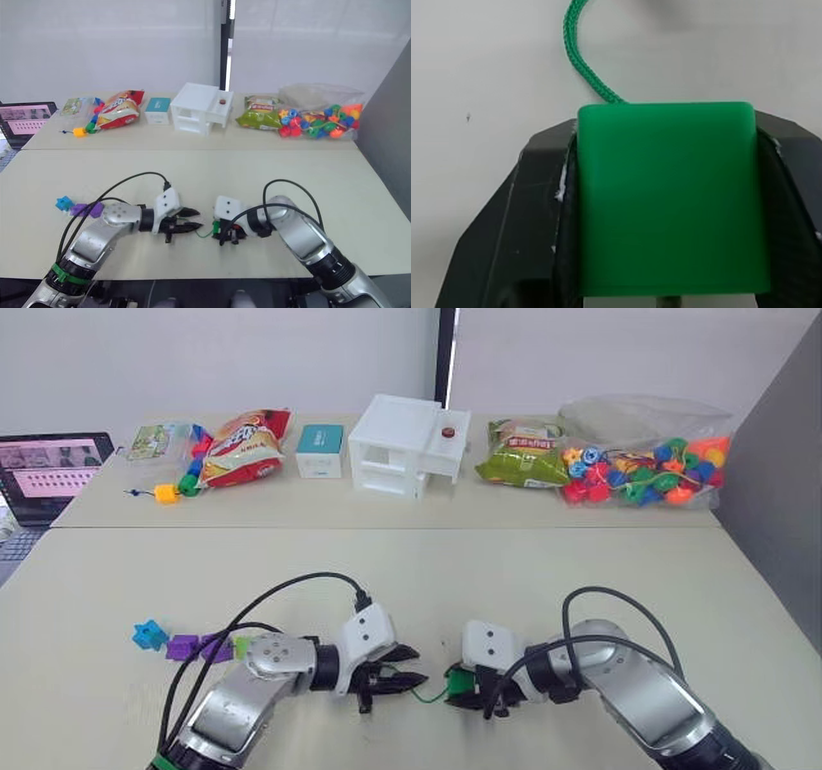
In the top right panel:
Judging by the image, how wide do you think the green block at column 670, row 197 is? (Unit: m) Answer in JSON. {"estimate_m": 0.028}
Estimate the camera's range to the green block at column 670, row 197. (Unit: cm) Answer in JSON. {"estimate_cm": 7.7}
